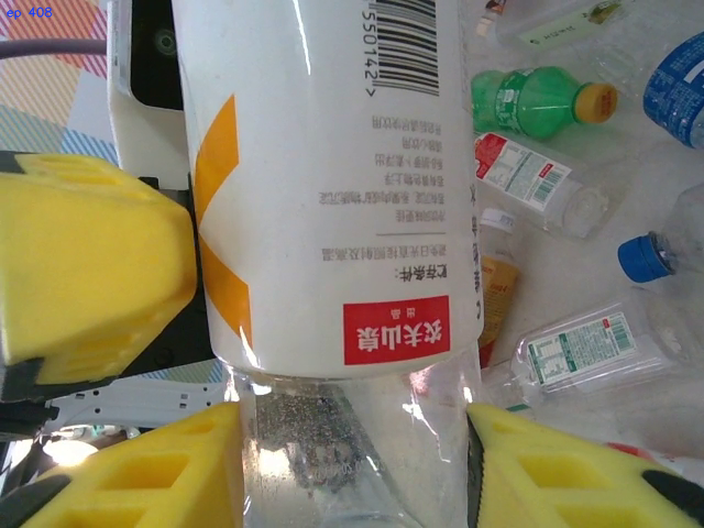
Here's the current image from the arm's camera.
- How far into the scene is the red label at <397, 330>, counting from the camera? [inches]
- roughly 2.9 inches
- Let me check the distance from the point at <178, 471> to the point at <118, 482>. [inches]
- roughly 0.4 inches
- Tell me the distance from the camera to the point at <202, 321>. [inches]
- roughly 5.7 inches
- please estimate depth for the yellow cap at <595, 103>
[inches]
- roughly 13.4 inches
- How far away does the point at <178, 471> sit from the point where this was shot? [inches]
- roughly 2.6 inches
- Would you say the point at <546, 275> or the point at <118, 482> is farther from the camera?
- the point at <546, 275>
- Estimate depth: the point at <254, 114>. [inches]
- roughly 2.8 inches
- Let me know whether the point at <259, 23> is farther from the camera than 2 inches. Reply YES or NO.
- YES
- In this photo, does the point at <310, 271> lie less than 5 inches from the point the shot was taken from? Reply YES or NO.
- YES
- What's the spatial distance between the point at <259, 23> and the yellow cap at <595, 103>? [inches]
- roughly 14.0 inches
